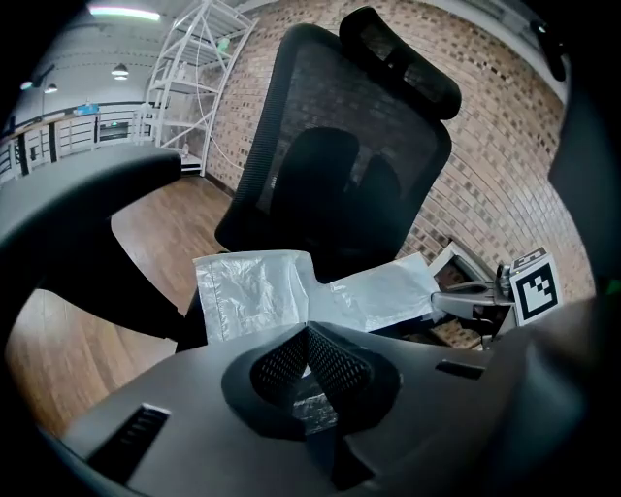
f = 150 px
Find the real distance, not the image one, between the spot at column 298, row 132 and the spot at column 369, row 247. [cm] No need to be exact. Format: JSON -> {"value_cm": 31}
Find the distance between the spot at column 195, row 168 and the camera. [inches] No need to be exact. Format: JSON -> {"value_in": 52}
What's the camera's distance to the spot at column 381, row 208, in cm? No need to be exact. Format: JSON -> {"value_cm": 33}
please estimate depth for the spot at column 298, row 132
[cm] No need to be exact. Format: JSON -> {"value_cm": 22}
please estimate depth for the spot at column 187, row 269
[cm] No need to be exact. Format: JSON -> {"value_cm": 64}
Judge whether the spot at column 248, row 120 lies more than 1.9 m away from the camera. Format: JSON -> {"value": false}
